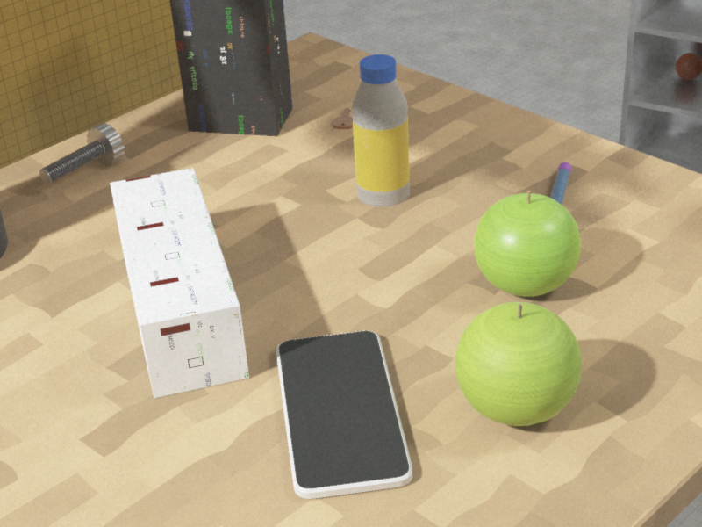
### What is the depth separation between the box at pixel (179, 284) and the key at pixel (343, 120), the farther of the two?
12.9 inches

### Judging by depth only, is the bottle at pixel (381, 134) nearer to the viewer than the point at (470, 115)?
yes

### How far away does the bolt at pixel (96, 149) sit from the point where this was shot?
43.4 inches

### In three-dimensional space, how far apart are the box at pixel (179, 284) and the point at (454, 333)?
8.1 inches

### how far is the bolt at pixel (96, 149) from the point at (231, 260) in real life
8.3 inches

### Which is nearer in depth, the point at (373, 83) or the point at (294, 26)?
the point at (373, 83)

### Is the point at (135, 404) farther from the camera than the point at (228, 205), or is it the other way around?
the point at (228, 205)

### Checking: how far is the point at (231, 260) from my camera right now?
38.5 inches

